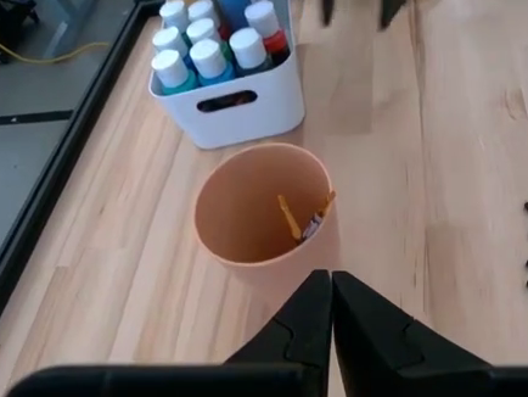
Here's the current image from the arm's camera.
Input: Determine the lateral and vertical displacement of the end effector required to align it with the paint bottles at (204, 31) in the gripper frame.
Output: Move 93 mm left and 97 mm up.
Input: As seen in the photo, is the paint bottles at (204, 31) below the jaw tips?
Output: No.
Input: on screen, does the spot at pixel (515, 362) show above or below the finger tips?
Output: The spot at pixel (515, 362) appears below the finger tips in the image.
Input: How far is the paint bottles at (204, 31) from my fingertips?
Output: Around 318 mm, I'd say.
